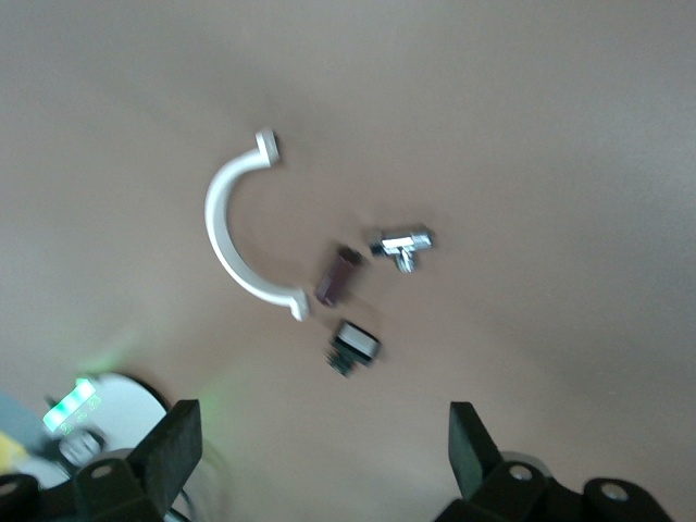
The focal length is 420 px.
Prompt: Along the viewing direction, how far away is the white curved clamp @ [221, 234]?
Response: 46.6 centimetres

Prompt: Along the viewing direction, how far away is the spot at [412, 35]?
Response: 34.9 centimetres

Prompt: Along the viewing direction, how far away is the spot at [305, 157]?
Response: 41.7 centimetres

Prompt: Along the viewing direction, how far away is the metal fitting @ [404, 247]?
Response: 40.6 centimetres

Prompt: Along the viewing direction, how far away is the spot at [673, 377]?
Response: 40.5 centimetres

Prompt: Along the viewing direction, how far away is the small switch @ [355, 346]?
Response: 45.9 centimetres

